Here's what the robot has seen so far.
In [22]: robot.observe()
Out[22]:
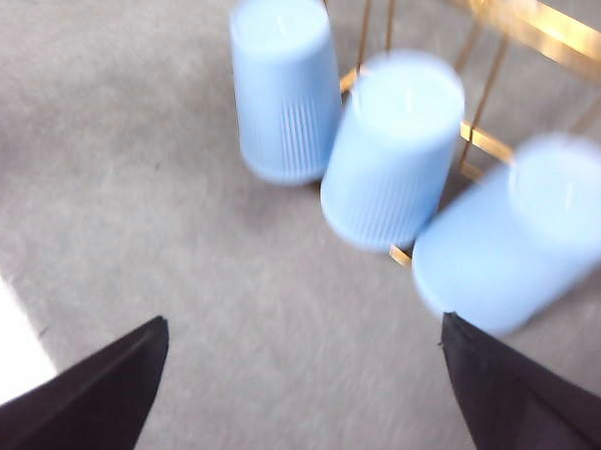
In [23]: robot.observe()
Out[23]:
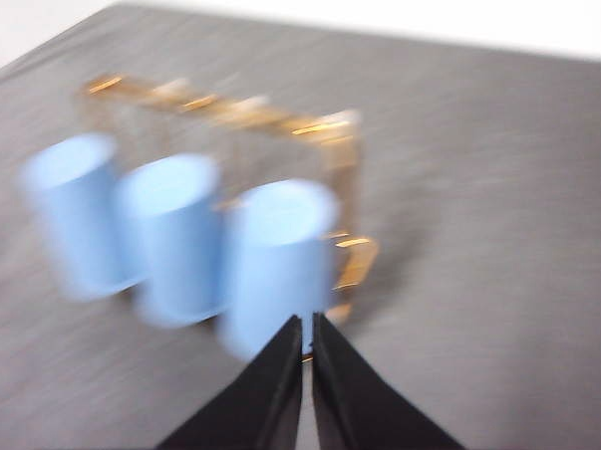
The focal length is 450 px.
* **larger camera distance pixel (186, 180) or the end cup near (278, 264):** pixel (186, 180)
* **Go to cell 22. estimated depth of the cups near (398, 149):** 8.6 inches
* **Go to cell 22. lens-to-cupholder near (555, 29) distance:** 7.9 inches
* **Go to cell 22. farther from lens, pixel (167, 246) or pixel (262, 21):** pixel (167, 246)
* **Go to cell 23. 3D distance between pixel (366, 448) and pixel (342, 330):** 12.3 inches
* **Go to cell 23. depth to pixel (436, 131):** 21.0 inches
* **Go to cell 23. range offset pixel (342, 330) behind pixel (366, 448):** 12.1 inches
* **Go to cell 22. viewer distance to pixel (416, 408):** 11.6 inches
